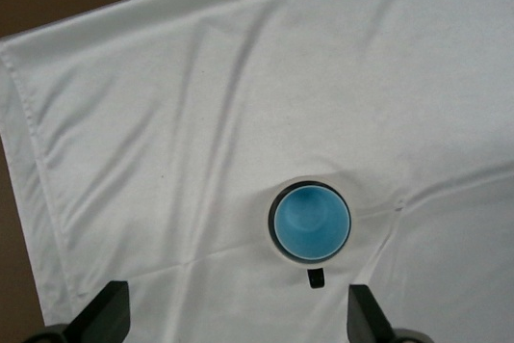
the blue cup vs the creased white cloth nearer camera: blue cup
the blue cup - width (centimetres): 8.4
